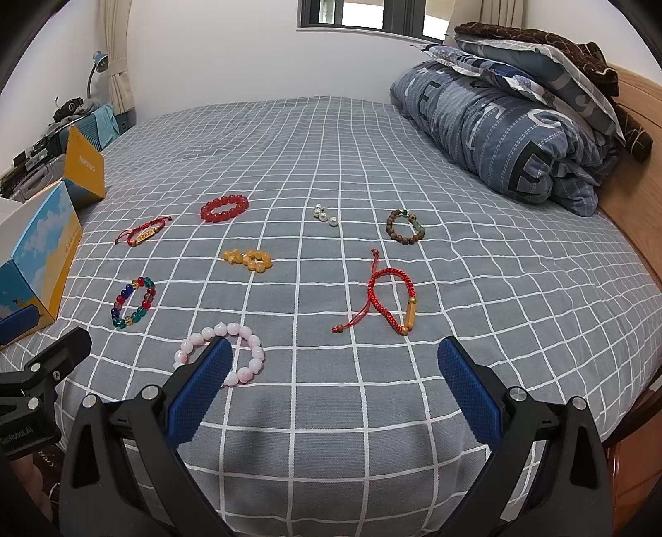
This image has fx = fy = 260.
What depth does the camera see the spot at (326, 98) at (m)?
~0.991 m
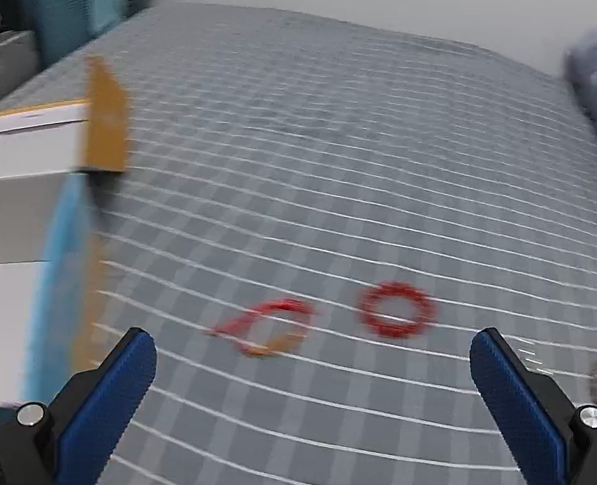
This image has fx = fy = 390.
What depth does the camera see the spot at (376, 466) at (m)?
~0.277 m
